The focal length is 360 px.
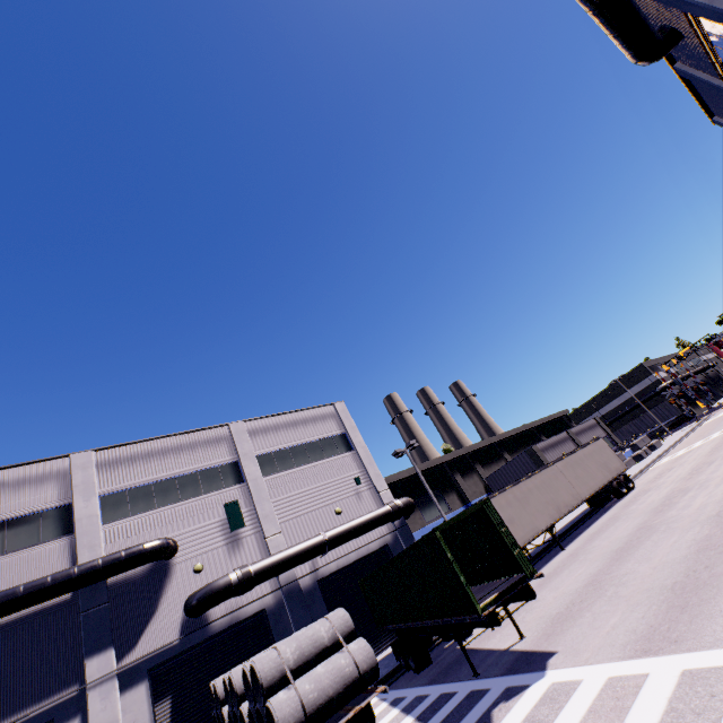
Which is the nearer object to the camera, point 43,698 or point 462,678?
point 462,678

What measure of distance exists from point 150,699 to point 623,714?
17169 millimetres

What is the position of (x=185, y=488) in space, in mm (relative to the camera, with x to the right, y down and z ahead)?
(-9749, 7053, 20062)

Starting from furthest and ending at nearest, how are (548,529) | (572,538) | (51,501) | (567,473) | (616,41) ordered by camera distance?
(567,473)
(572,538)
(548,529)
(51,501)
(616,41)

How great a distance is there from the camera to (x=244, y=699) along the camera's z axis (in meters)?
9.23

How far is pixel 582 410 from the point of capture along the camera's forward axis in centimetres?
6894

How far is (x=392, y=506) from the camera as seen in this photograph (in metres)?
22.7

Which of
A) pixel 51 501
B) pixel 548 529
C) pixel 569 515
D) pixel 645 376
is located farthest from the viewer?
pixel 645 376

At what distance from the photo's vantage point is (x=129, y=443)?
20094 mm

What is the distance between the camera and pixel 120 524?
17.7 meters

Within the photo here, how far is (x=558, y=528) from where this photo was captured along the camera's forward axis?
1027 inches

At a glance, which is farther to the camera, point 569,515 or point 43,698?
point 569,515

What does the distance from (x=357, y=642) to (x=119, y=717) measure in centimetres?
1252

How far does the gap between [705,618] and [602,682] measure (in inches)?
89.5

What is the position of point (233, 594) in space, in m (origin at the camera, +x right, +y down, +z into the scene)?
(-5.90, 10.73, 16.62)

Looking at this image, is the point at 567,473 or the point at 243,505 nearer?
the point at 243,505

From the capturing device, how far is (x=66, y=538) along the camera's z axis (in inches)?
650

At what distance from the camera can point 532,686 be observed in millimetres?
7883

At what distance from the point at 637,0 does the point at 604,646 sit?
67.0 ft

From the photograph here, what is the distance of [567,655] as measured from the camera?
8.30m

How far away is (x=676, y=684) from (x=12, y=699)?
2024 centimetres

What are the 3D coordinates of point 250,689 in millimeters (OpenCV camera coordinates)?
(-2609, 7695, 8477)

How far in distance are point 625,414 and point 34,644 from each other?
248 feet
